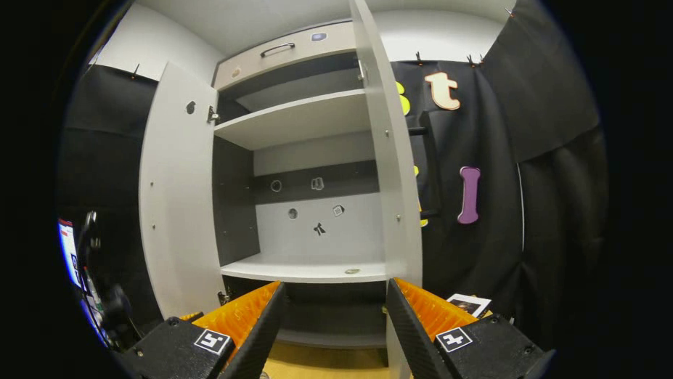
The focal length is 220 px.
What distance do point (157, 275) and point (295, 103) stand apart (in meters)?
0.549

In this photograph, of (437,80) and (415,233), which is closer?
(415,233)

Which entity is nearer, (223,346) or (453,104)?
(223,346)

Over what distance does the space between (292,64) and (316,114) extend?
0.636ft

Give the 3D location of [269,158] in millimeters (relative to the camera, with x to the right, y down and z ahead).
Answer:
(-250, -135, 797)

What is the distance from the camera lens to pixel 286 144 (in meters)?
0.785

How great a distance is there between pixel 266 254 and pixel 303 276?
386 mm

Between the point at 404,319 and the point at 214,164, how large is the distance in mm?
651

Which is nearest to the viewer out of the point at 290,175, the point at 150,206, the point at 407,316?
the point at 407,316

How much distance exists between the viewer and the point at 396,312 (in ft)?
0.373

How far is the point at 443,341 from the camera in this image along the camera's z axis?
0.059m

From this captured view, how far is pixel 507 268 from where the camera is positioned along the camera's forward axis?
2.580 feet

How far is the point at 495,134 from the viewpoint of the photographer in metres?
0.858

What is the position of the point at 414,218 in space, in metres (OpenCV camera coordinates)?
(0.072, 0.030, 0.193)

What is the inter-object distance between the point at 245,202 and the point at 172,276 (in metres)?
0.421

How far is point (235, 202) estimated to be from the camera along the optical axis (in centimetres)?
67.3

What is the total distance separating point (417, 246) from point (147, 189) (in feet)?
1.625

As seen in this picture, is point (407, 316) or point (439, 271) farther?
point (439, 271)

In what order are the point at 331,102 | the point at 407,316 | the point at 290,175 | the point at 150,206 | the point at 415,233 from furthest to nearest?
the point at 290,175, the point at 331,102, the point at 150,206, the point at 415,233, the point at 407,316

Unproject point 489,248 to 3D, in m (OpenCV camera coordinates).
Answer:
(0.758, 0.306, 0.831)

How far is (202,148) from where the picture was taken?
517 millimetres

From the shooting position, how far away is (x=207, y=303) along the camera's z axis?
1.423ft

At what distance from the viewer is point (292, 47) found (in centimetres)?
49.9
